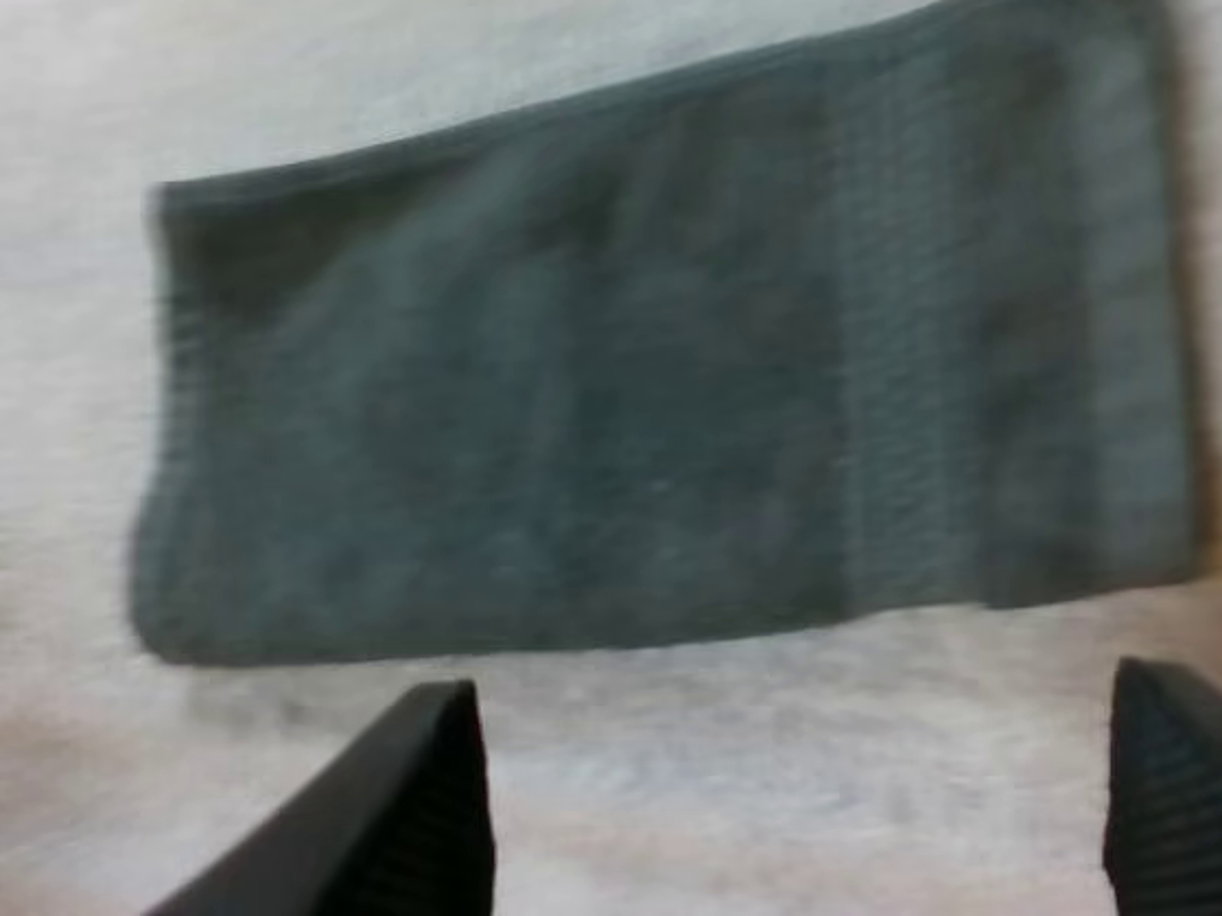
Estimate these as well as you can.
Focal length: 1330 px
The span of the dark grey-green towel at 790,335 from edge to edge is 14cm.
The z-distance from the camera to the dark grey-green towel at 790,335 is 31cm.
